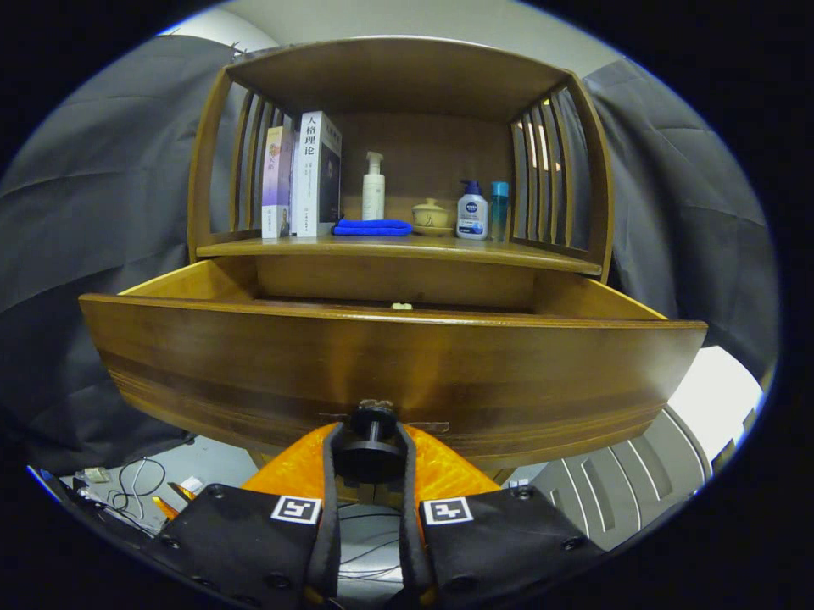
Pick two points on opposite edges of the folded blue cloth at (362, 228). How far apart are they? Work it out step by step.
True span ≈ 13.4 cm
Opposite edges: (333, 228), (412, 228)
Span in the image = 412 − 333 = 79 px
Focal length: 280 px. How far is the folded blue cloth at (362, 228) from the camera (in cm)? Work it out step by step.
Depth = focal length × true span / span in the image = 280 × 13.4 / 79 = 47.5 cm
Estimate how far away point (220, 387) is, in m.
0.139
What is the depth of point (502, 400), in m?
0.126
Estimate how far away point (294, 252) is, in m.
0.297
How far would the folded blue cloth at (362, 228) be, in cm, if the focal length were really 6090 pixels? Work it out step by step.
Depth = focal length × true span / span in the image = 6090 × 13.4 / 79 = 1033.0 cm
